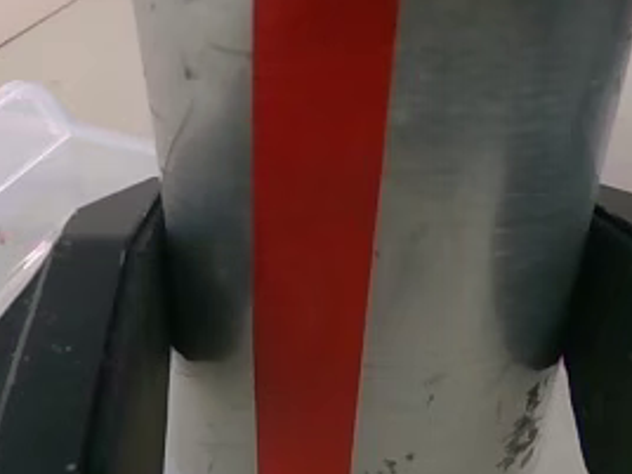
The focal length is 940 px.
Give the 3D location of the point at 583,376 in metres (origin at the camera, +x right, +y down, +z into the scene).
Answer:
(0.026, 0.013, 0.091)

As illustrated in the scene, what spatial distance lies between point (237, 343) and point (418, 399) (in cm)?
1.7

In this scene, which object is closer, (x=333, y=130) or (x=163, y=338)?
(x=333, y=130)

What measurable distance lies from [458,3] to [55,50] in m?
0.333

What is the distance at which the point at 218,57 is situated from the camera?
68mm

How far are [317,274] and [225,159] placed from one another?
0.012 m

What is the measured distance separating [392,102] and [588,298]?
34mm

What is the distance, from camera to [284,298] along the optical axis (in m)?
0.079

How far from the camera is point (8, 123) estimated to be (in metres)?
0.245

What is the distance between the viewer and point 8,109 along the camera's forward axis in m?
0.243

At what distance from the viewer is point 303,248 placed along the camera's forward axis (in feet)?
0.246

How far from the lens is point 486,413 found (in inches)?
3.51

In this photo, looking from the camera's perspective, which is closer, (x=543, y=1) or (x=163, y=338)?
(x=543, y=1)

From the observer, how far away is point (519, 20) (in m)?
0.064

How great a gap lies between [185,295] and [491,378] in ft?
0.095

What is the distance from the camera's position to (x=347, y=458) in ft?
0.293

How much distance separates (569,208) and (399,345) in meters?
0.018

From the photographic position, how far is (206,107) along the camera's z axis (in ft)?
0.233

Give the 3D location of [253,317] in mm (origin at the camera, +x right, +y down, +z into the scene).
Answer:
(-5, 7, 82)

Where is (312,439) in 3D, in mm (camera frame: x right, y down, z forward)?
(0, 19, 89)
